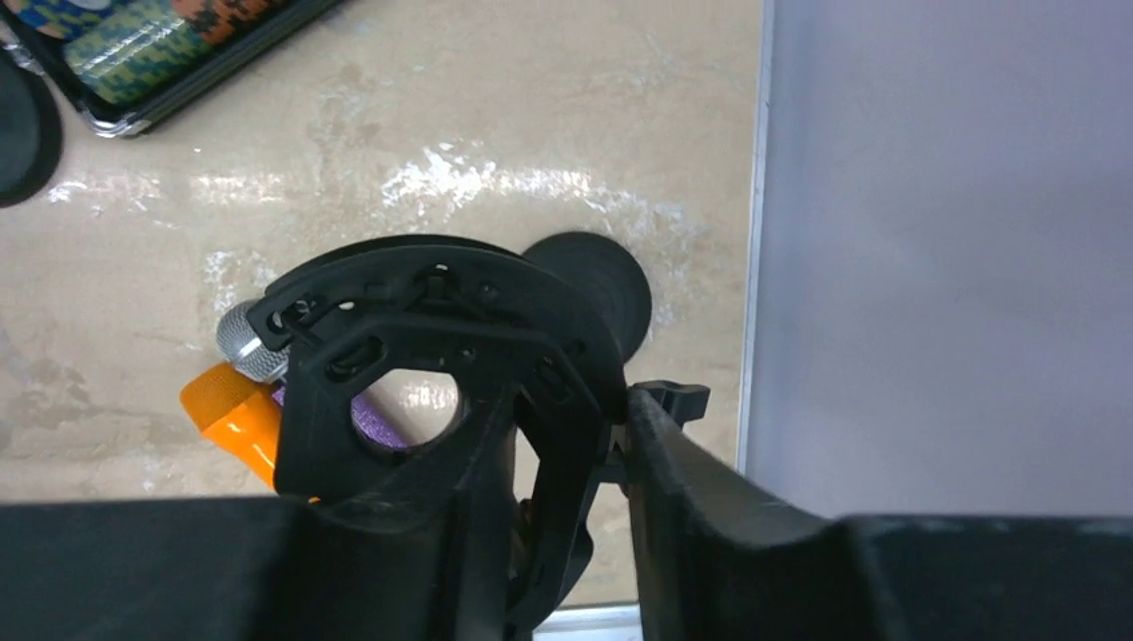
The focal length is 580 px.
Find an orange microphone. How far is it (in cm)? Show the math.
Location: (230, 406)
Edge pixels: (220, 448), (267, 384)
Size in pixels = sqrt((267 - 220)^2 + (448 - 384)^2) = 79 px
Actual size: about 4.9 cm
Distance from the camera = focal length * actual size / size in pixels = 580 * 4.9 / 79 = 36.0 cm
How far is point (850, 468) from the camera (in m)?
0.358
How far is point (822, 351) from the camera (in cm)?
38.8
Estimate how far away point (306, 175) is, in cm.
39.2
